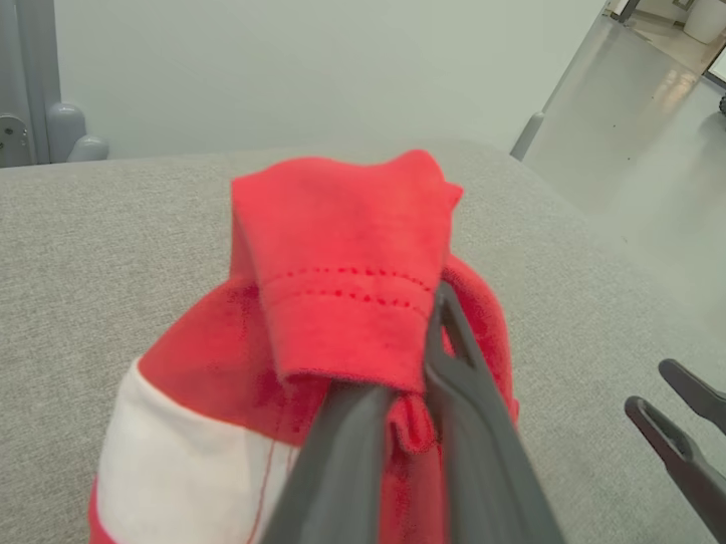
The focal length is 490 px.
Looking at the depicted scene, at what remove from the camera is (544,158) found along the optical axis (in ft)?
5.388

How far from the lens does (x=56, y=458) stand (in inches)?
8.68

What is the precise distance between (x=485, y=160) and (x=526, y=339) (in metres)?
0.294

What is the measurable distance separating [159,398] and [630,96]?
2932 millimetres

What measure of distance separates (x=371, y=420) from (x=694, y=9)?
5284 millimetres

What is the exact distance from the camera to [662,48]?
369.3cm

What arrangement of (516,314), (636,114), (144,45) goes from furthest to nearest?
(636,114) → (144,45) → (516,314)

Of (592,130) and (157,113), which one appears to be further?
(592,130)

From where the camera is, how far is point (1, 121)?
57.5cm

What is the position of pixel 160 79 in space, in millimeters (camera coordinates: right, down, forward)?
(-262, -250, 651)

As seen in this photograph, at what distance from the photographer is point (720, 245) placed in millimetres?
1592

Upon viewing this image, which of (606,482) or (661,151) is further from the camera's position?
(661,151)

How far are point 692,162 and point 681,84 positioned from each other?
4.383 ft

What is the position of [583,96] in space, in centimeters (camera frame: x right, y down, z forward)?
(103.6, -82.4, 224.1)

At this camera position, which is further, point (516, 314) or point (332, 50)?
point (332, 50)

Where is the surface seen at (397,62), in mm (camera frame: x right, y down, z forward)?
(58, -353, 825)

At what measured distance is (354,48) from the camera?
763 millimetres

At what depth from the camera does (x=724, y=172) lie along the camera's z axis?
6.945 feet

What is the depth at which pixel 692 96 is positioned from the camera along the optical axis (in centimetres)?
288.4

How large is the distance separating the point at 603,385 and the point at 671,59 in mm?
4104

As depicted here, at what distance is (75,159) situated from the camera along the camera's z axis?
64.2 cm

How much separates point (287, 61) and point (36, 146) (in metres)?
0.344

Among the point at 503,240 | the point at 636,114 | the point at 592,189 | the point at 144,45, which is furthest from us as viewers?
the point at 636,114
